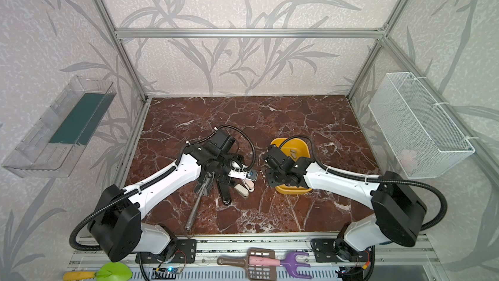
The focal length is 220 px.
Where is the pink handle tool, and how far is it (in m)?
(252, 260), 0.707 m
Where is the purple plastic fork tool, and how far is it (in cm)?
(292, 264), 71.4 cm
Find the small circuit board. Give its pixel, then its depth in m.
(158, 273), 0.740 m
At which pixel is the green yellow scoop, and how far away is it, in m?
(110, 275), 0.693 m
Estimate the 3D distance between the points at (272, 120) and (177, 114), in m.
0.503
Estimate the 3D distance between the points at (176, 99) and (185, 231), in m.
0.693
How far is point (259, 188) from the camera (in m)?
0.904
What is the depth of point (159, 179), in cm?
48.5
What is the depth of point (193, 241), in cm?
76.8
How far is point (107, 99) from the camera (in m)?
0.741
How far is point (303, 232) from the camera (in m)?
0.802
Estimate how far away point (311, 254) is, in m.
0.752
